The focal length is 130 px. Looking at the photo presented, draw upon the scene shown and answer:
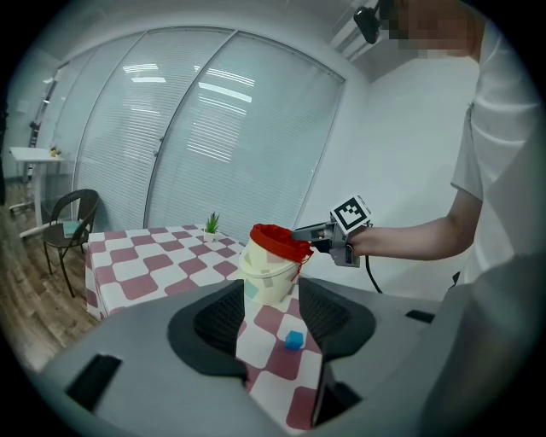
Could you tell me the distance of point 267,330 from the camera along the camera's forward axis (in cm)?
24.6

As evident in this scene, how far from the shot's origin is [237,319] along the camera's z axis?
3.17 inches

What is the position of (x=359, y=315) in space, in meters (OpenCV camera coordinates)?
(0.038, 0.043, 0.042)

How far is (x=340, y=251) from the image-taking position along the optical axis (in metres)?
0.272

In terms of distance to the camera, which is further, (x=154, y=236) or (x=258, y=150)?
(x=258, y=150)

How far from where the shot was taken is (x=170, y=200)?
2.413ft

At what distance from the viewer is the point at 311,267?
1.027m

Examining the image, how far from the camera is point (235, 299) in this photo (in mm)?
80

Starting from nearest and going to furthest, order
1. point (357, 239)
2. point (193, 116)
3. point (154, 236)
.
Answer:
1. point (357, 239)
2. point (154, 236)
3. point (193, 116)

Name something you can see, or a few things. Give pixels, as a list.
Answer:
- small blue block [294, 340]

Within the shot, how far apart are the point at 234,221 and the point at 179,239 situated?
0.418 metres

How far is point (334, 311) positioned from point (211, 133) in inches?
39.22

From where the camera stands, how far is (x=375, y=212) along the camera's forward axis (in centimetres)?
65.4

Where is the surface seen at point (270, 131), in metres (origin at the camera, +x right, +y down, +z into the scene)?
(-0.027, -0.598, 0.786)

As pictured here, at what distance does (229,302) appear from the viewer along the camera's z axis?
0.073 metres

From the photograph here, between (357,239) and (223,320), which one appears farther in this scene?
(357,239)

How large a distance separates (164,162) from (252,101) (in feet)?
2.425

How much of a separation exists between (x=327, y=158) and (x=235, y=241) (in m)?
0.867
